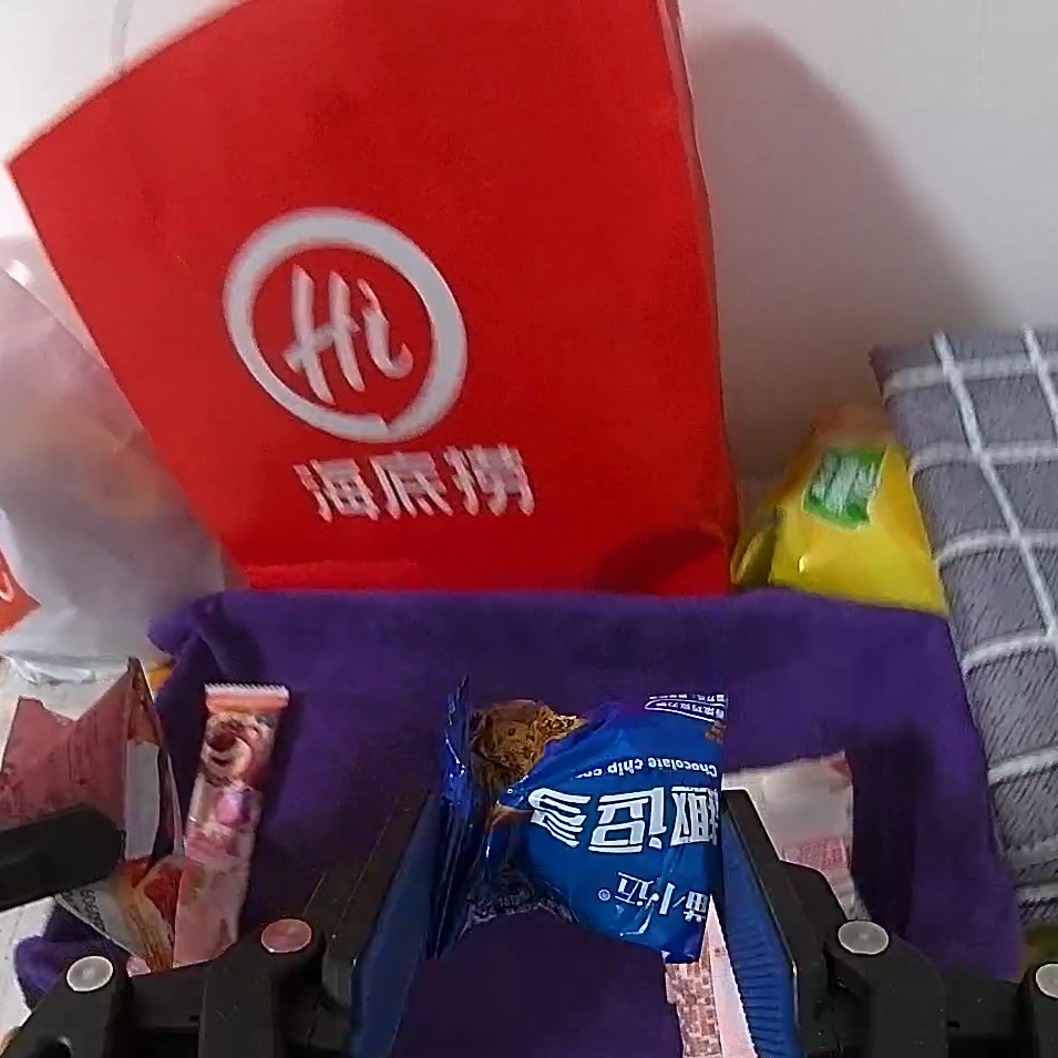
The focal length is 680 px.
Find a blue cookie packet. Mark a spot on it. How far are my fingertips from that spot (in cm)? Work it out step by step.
Where the fingertips would meet: at (581, 820), depth ≈ 12.9 cm
Blue cookie packet: at (607, 835), depth ≈ 10.5 cm
Forward = object depth - fingertip depth = 10.5 - 12.9 = -2.4 cm
Right of the fingertips ≈ 0.4 cm
Down from the fingertips ≈ -0.4 cm
Distance = √(forward² + right² + down²) = √((-2.4)² + 0.4² + (-0.4)²) = 2.5 cm
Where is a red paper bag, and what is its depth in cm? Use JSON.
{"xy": [380, 240], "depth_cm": 16.5}
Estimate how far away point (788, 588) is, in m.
0.25
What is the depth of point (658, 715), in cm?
12.0
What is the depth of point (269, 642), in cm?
30.1
